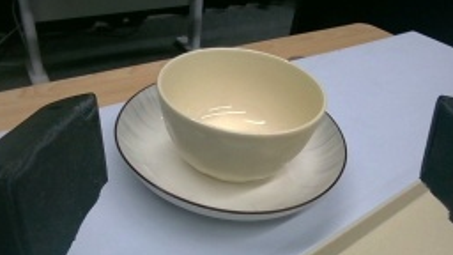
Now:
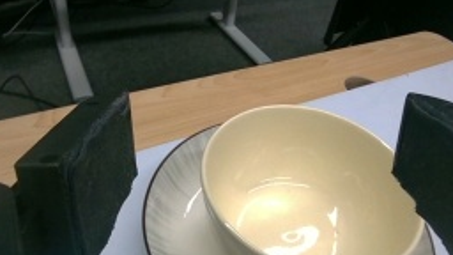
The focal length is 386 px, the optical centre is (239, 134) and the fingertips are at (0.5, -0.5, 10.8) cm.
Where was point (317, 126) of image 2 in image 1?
[256, 64]
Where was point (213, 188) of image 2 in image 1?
[171, 99]
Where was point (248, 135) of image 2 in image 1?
[199, 69]
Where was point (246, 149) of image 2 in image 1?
[198, 80]
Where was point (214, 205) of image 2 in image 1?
[174, 108]
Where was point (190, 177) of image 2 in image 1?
[152, 113]
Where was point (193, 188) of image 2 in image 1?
[155, 122]
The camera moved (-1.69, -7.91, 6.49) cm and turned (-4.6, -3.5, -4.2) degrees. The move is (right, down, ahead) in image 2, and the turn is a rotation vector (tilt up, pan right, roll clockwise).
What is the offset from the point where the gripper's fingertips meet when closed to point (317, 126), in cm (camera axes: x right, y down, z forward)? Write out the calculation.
Same point in image 1: (256, 64)
Lens distortion: small
Corrected for the turn = (256, 64) rotated by (4.6, 3.5, 4.2) degrees = (287, 33)
Disparity in y = 33 - 126 = -93 px
Pixels from centre = 33 - 134 = -101 px
Depth = (focal length * move down - pixels from centre * move ahead) / disparity = (386 * (-7.91) - (-101) * 6.49) / (-93) = (-3053.26 - (-655.49)) / (-93) = -2397.77 / (-93) = 25.8 cm
Right of the camera = (x - centre x) * depth / focal length = (317 - 239) * 25.8 / 386 = 5.2 cm
Down from the camera = (y - centre y) * depth / focal length = (126 - 134) * 25.8 / 386 = -0.5 cm
Offset = (right, down, depth) - fingertips = (5.2, -0.5, 25.8) - (0.5, -0.5, 10.8) = (4.7, 0.0, 15.0) cm
Between the fingers? no
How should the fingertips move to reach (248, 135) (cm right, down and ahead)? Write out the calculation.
Same point in image 1: (199, 69)
Lens distortion: small
Corrected for the turn = (199, 69) rotated by (4.6, 3.5, 4.2) degrees = (228, 35)
Disparity in y = 35 - 135 = -100 px
Pixels from centre = 35 - 134 = -99 px
Depth = (focal length * move down - pixels from centre * move ahead) / disparity = (386 * (-7.91) - (-99) * 6.49) / (-100) = (-3053.26 - (-642.51)) / (-100) = -2410.75 / (-100) = 24.1 cm
Right of the camera = (x - centre x) * depth / focal length = (248 - 239) * 24.1 / 386 = 0.6 cm
Down from the camera = (y - centre y) * depth / focal length = (135 - 134) * 24.1 / 386 = 0.1 cm
Offset = (right, down, depth) - fingertips = (0.6, 0.1, 24.1) - (0.5, -0.5, 10.8) = (0.1, 0.6, 13.3) cm
Between the fingers? no
